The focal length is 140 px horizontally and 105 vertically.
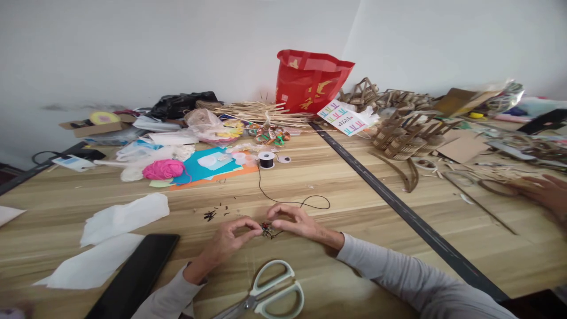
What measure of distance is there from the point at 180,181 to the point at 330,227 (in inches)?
19.75

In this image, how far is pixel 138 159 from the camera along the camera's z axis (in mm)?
478

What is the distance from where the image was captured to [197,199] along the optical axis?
0.411 meters

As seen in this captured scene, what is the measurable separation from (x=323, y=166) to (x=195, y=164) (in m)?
0.503

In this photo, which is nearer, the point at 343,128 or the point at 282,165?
the point at 282,165

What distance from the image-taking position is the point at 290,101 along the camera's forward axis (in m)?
0.763

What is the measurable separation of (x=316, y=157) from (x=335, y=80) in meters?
0.472

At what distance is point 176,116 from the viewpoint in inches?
27.39

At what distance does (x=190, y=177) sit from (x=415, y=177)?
813 mm

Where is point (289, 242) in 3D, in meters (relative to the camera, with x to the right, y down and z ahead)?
(0.027, 0.250, 0.323)

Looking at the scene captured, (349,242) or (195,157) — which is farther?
(195,157)

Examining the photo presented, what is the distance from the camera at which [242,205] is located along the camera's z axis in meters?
0.400

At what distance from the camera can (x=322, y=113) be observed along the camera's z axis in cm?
82.0

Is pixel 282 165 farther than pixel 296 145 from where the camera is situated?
No

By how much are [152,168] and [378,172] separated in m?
0.795

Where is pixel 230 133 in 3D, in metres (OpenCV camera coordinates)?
(-0.228, -0.180, 0.658)

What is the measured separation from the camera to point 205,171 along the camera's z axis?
0.512 metres

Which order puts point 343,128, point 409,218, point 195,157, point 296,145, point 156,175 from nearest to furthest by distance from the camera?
point 409,218 → point 156,175 → point 195,157 → point 296,145 → point 343,128

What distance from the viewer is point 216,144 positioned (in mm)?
618

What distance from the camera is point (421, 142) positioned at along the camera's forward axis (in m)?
0.507

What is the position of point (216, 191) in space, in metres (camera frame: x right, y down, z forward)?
(-0.197, 0.122, 0.439)

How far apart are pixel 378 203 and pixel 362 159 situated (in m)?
0.251

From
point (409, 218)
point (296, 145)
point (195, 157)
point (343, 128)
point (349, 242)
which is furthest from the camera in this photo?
point (343, 128)
